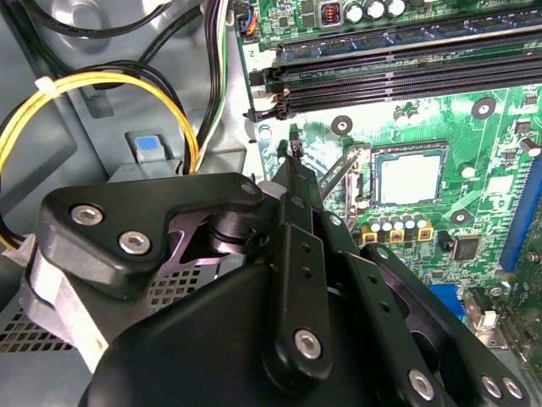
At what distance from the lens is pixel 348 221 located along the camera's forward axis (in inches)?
8.95

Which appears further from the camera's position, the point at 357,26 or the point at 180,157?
the point at 180,157

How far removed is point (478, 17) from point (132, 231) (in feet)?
0.54

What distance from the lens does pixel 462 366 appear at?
0.278 ft

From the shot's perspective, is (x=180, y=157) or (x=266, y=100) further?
(x=180, y=157)

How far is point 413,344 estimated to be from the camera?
79 millimetres

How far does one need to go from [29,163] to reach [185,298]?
0.15 m

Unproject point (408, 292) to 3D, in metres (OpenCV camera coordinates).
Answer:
(0.045, 0.030, 0.109)

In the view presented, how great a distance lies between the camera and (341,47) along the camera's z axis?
14.4cm

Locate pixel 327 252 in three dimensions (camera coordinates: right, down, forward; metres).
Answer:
(0.019, 0.017, 0.112)

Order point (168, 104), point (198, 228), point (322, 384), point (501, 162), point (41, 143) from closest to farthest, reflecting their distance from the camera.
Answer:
point (322, 384)
point (198, 228)
point (168, 104)
point (41, 143)
point (501, 162)

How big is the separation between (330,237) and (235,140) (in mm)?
112

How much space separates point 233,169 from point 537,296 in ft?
0.67

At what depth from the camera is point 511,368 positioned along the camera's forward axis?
0.23 meters

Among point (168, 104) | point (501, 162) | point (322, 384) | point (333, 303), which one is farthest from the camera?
point (501, 162)

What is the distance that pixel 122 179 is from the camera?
207 mm

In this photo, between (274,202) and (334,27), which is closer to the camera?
(274,202)

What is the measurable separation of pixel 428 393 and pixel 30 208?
185mm

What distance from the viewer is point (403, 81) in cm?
16.8

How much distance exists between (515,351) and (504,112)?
6.75 inches

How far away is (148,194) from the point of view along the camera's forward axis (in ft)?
0.29

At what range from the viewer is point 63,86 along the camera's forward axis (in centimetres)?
12.0

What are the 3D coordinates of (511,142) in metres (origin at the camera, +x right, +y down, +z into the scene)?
(0.137, -0.033, 0.189)
